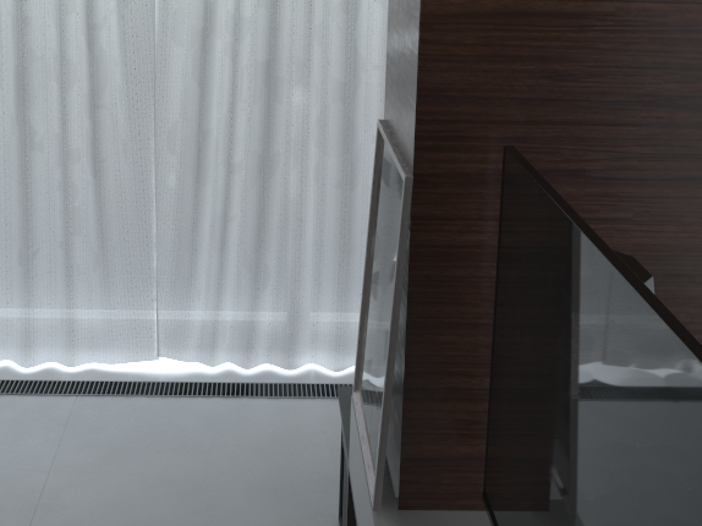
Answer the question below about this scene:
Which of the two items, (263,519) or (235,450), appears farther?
(235,450)

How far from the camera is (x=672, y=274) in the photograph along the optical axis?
218 centimetres

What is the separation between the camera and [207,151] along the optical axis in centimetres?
372

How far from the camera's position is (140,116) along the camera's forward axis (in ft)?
12.1

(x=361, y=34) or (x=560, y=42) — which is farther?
(x=361, y=34)

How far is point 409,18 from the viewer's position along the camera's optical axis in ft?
6.92

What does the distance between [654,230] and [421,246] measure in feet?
1.48

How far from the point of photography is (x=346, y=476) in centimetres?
294

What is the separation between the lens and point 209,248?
3889 mm

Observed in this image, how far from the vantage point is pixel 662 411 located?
1.25 metres

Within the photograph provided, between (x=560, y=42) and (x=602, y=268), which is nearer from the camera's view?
(x=602, y=268)

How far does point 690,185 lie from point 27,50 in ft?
7.58

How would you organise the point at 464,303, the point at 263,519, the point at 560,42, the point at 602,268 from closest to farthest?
the point at 602,268
the point at 560,42
the point at 464,303
the point at 263,519

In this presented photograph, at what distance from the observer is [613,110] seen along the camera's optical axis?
206 cm

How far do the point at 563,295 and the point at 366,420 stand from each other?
3.35 feet

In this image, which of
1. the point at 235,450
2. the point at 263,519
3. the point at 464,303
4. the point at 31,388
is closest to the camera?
the point at 464,303

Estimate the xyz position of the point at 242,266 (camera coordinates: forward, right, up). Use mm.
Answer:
(3922, -390, -10)

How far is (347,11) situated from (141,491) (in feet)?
5.39

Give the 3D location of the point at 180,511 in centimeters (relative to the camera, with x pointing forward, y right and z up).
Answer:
(317, -48, -69)

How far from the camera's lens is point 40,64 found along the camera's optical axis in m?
3.61

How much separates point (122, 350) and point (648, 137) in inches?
94.8

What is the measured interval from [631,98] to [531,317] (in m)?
0.52

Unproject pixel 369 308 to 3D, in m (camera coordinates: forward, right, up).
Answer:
(2.59, 0.04, -0.10)
